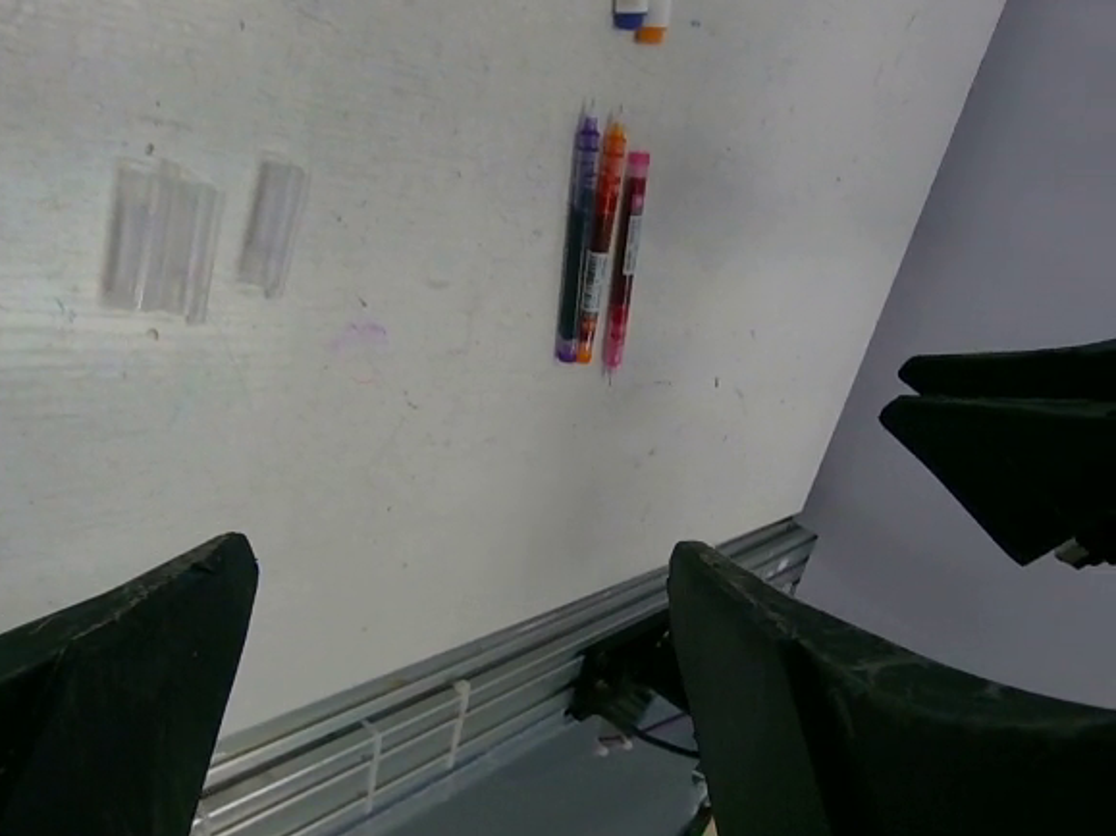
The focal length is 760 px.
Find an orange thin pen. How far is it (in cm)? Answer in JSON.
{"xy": [617, 139], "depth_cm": 34.5}
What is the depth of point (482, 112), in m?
0.295
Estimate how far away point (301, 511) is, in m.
0.317
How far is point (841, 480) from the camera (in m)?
0.798
